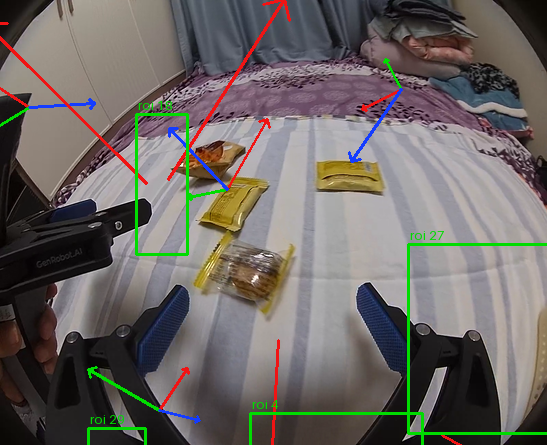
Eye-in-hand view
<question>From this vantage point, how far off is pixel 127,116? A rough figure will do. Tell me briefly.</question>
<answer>About 73 centimeters.</answer>
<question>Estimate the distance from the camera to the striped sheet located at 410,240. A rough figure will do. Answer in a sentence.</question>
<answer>Its depth is about 17 centimeters.</answer>
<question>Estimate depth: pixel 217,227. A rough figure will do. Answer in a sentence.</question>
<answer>It's roughly 22 centimeters from the lens.</answer>
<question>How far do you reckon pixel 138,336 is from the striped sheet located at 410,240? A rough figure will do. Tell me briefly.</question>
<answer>Roughly 21 centimeters.</answer>
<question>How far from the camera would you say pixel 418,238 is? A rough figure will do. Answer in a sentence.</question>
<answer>It's 16 centimeters away.</answer>
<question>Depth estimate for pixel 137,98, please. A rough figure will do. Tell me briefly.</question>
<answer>Roughly 76 centimeters.</answer>
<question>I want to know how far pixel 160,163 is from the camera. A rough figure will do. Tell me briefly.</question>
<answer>Roughly 37 centimeters from the viewpoint.</answer>
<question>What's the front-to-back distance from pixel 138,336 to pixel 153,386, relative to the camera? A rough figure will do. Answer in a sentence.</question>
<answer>My estimate is 6 centimeters.</answer>
